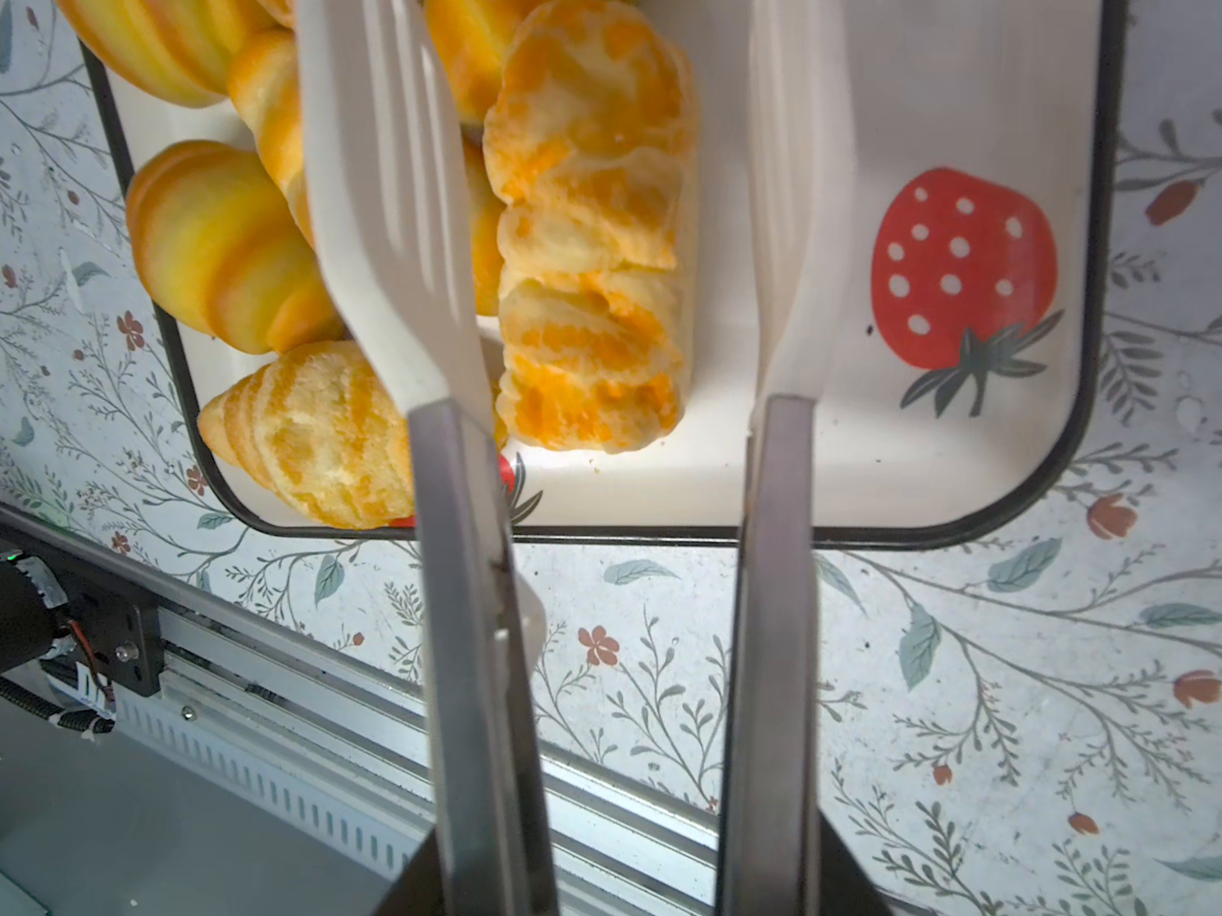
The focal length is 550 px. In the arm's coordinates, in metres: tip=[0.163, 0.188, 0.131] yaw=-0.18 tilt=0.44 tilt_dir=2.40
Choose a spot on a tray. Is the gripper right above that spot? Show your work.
Tray: pixel (987, 83)
Going straight down, the gripper lands at: (747, 549)
Gap right in the image ≈ 0.057 m
Gap up in the image ≈ 0.131 m
Image right, in the arm's axes = (cos(yaw), sin(yaw)) = (cos(-0.18), sin(-0.18)) = (0.984, -0.179)
Image up, in the arm's axes = (-sin(yaw), cos(yaw)) = (0.179, 0.984)
Move = gap right × image right + gap up × image up = 0.057 × (0.984, -0.179) + 0.131 × (0.179, 0.984) = (0.080, 0.119) m
New position = tip + move = (0.163, 0.188) + (0.080, 0.119) = (0.243, 0.307) m
Distance to move = √(0.080² + 0.119²) = 0.143 m
Lined up (within 0.02 m)? 0.143 ≥ 0.02, so no
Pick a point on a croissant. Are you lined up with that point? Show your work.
Croissant: pixel (309, 424)
Going straight down, the gripper lands at: (747, 549)
Gap right in the image ≈ -0.144 m
Gap up in the image ≈ 0.043 m
Image right, in the arm's axes = (cos(yaw), sin(yaw)) = (cos(-0.18), sin(-0.18)) = (0.984, -0.179)
Image up, in the arm's axes = (-sin(yaw), cos(yaw)) = (0.179, 0.984)
Move = gap right × image right + gap up × image up = -0.144 × (0.984, -0.179) + 0.043 × (0.179, 0.984) = (-0.134, 0.068) m
New position = tip + move = (0.163, 0.188) + (-0.134, 0.068) = (0.029, 0.256) m
Distance to move = √((-0.134)² + 0.068²) = 0.150 m
Lined up (within 0.02 m)? 0.150 ≥ 0.02, so no
